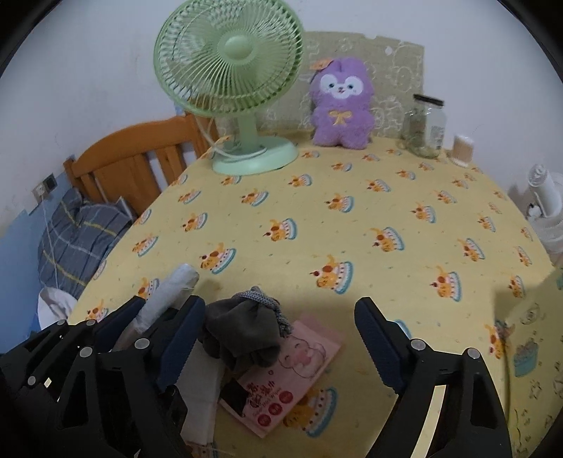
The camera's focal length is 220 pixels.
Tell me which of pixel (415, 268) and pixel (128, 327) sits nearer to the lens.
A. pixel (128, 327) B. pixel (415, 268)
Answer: A.
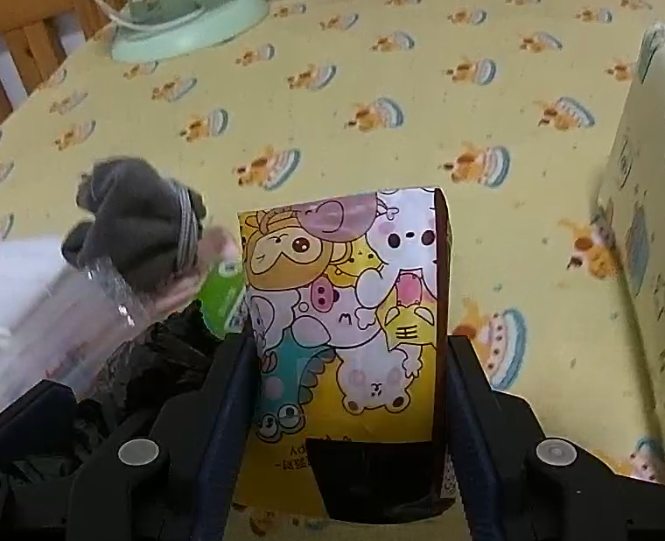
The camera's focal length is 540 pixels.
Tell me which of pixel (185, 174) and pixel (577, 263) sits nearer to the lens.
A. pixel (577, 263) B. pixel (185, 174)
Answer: A.
